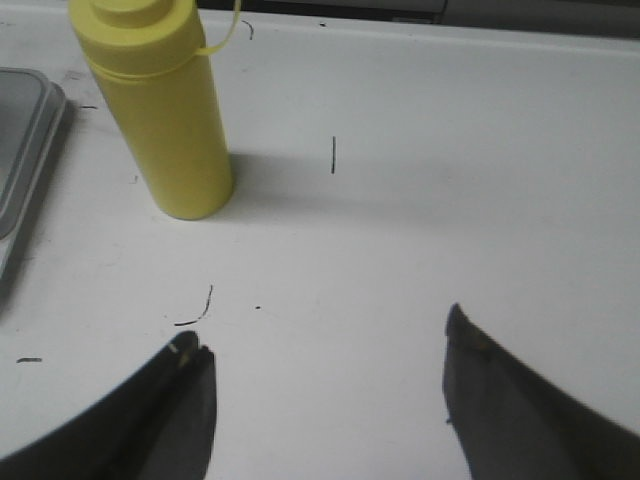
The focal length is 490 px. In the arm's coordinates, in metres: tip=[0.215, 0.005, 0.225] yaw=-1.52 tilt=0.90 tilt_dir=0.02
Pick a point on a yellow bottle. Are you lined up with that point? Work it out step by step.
Yellow bottle: at (141, 45)
Where the gripper would land if lowered straight down: (319, 462)
Error right in the image ≈ -0.082 m
Error up in the image ≈ 0.160 m
Image right, in the arm's axes = (cos(yaw), sin(yaw)) = (cos(-1.52), sin(-1.52)) = (0.051, -0.999)
Image up, in the arm's axes = (-sin(yaw), cos(yaw)) = (0.999, 0.051)
Move = error right × image right + error up × image up = -0.082 × (0.051, -0.999) + 0.160 × (0.999, 0.051) = (0.156, 0.090) m
New position = tip + move = (0.215, 0.005) + (0.156, 0.090) = (0.371, 0.095) m
Distance to move = √(0.156² + 0.090²) = 0.180 m
Lined up (within 0.02 m)? 0.180 ≥ 0.02, so no
